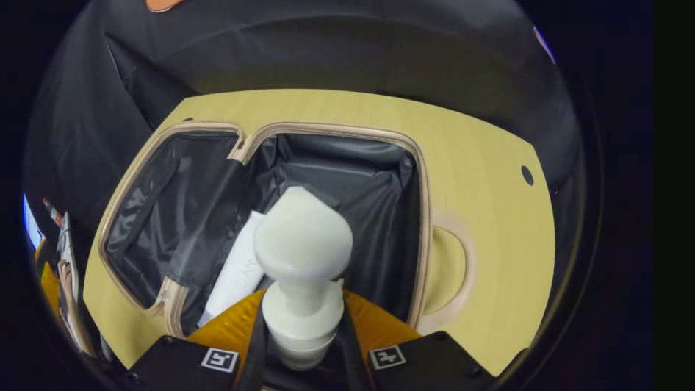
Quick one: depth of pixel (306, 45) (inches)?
approx. 16.6 in

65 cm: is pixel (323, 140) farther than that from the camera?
no

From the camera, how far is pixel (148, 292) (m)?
approx. 0.212 m

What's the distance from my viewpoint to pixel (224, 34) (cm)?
approx. 34.0 cm

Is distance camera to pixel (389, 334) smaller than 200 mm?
yes

